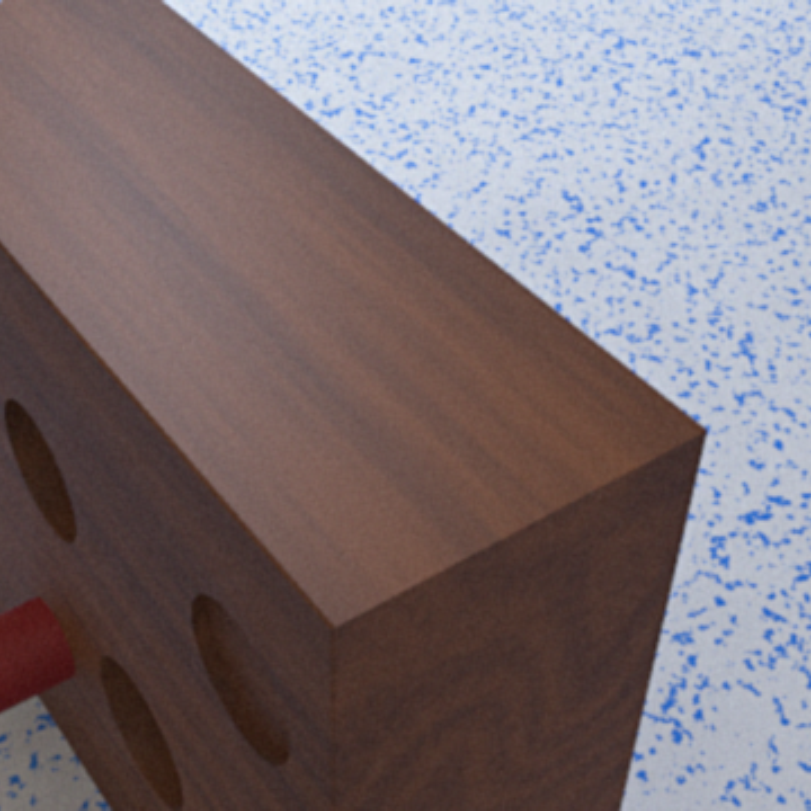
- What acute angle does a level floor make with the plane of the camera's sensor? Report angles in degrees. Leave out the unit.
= 48
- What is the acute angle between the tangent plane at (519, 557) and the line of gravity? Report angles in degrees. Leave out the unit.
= 0
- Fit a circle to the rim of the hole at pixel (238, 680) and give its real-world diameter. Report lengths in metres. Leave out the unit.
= 0.029
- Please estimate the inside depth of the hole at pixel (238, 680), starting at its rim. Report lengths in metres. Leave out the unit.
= 0.003
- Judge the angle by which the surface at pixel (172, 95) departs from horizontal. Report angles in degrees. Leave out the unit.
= 0
